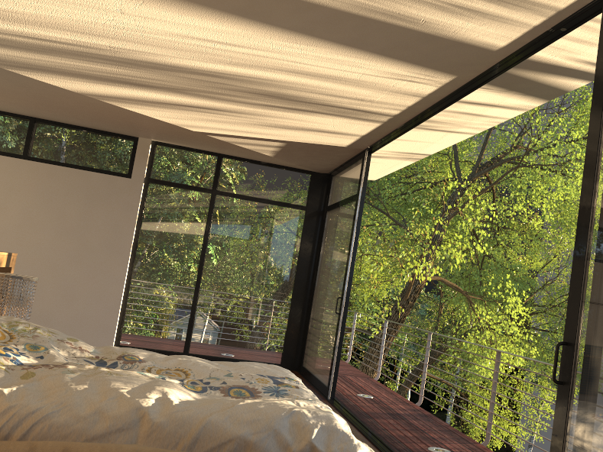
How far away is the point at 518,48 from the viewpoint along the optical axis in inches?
138

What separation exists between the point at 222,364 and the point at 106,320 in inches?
182

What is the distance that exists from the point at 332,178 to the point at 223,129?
2.62m

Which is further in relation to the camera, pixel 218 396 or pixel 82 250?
pixel 82 250

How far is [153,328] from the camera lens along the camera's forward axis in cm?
815

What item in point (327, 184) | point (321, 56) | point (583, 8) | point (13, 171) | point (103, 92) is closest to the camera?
point (583, 8)

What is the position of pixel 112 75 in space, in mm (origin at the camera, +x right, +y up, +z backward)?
(-1143, 918, -4283)

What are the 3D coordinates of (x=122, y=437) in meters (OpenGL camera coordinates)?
(-0.58, -0.69, -2.29)

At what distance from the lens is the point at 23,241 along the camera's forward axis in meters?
7.89

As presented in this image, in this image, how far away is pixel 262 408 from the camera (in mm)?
2471

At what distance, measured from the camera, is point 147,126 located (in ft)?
20.9

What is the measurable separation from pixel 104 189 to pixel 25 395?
5955 millimetres

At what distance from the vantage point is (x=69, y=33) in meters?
3.52

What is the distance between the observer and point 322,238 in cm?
824

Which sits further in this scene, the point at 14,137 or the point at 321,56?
the point at 14,137

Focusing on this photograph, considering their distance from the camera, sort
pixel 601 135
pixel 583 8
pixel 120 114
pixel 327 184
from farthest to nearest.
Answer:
pixel 327 184
pixel 120 114
pixel 583 8
pixel 601 135

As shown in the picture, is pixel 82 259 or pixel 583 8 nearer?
pixel 583 8

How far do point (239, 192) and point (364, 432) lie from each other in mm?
3985

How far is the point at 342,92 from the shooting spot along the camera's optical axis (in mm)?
4537

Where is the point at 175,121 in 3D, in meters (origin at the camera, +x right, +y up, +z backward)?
(-1.00, 0.84, -5.57)

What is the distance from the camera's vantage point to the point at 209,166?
8.37 meters

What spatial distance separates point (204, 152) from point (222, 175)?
35 centimetres

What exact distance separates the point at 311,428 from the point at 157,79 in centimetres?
267
